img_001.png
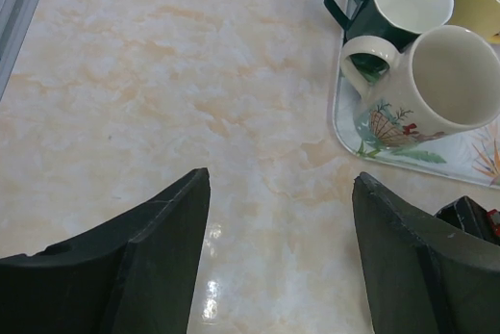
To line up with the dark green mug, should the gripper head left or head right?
right
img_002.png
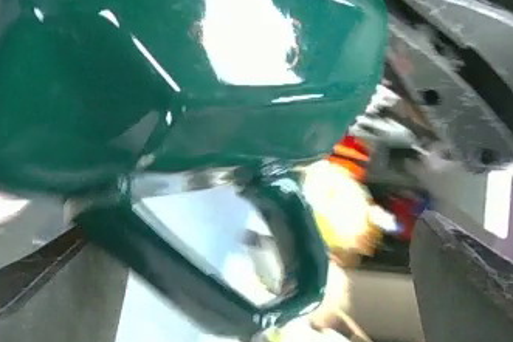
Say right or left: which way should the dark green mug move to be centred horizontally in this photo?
right
